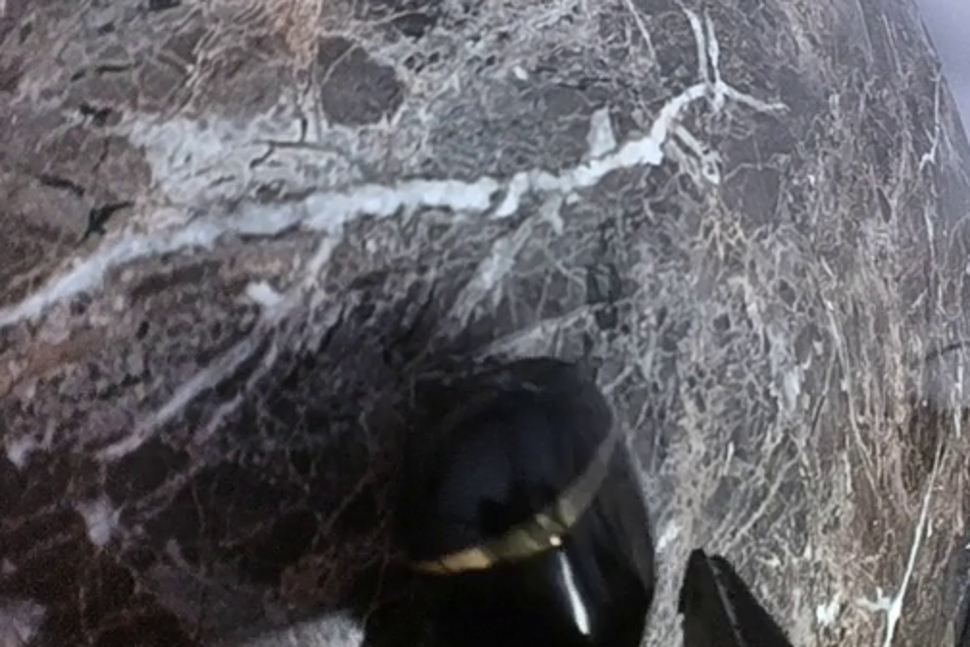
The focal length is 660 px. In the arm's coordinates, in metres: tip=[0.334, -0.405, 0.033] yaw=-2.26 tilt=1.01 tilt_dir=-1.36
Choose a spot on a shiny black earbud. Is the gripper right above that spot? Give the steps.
Shiny black earbud: pixel (526, 526)
Going straight down, the gripper lands at: (583, 589)
Offset right in the image ≈ -0.019 m
Offset up in the image ≈ 0.013 m
Image right, in the arm's axes = (cos(yaw), sin(yaw)) = (cos(-2.26), sin(-2.26)) = (-0.636, -0.772)
Image up, in the arm's axes = (-sin(yaw), cos(yaw)) = (0.772, -0.636)
Move = offset right × image right + offset up × image up = -0.019 × (-0.636, -0.772) + 0.013 × (0.772, -0.636) = (0.022, 0.006) m
New position = tip + move = (0.334, -0.405) + (0.022, 0.006) = (0.356, -0.399) m
Distance to move = √(0.022² + 0.006²) = 0.023 m
Lined up (within 0.02 m)? 0.023 ≥ 0.02, so no
